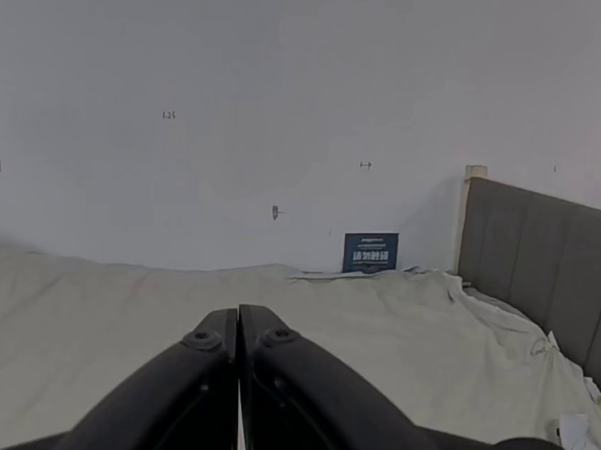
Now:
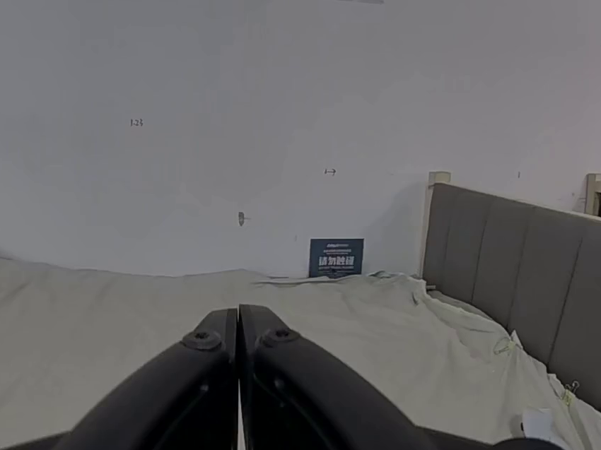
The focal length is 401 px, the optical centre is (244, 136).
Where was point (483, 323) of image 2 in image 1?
[520, 323]
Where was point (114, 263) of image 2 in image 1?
[147, 257]
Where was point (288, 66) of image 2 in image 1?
[323, 57]
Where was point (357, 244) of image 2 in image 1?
[392, 239]
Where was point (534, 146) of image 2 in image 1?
[571, 139]
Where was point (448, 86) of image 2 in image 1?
[485, 77]
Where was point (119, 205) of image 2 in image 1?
[151, 199]
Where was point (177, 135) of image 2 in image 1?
[210, 128]
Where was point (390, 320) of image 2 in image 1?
[427, 318]
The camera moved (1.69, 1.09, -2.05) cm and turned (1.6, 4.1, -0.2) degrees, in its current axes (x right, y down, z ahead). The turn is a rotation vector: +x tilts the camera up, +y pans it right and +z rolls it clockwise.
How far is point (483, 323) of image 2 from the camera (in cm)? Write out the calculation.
Match in image 1: (520, 323)
Lens distortion: too large to triangulate
Depth ≈ 70.6 cm
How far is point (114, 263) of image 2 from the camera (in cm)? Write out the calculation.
Match in image 1: (147, 257)
Lens distortion: too large to triangulate
Depth ≈ 122.1 cm
